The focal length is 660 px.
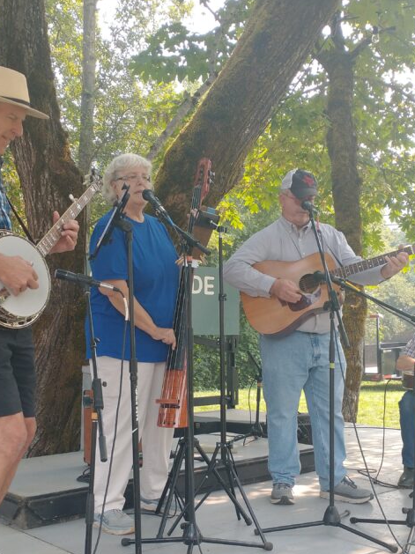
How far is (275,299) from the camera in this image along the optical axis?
409cm

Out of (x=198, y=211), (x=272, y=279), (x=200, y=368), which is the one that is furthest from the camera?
(x=200, y=368)

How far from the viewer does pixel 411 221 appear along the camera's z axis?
10.6 meters

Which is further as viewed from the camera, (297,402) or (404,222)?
(404,222)

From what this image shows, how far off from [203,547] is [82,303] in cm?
287

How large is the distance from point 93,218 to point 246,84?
11910 mm

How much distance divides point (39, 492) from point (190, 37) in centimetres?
540

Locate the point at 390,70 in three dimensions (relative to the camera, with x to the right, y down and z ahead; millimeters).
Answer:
(2718, -3038, 10291)

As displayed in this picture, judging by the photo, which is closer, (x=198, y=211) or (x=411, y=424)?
(x=198, y=211)

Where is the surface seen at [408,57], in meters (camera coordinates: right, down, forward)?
(2.42, -2.63, 8.39)

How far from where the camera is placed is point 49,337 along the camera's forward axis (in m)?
5.47

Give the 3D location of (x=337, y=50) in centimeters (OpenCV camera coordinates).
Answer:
(171, -296, 912)

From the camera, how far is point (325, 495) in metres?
4.23

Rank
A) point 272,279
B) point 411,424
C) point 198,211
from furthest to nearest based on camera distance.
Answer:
point 411,424
point 272,279
point 198,211

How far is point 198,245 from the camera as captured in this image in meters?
2.79

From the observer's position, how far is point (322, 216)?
39.3 ft

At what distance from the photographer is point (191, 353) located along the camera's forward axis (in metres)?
2.92

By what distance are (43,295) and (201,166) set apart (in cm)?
111

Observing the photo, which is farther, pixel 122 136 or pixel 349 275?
pixel 122 136

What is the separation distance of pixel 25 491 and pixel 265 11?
3.95 metres

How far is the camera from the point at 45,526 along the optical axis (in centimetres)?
361

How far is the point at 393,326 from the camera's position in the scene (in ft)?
151

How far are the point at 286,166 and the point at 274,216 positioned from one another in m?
13.5
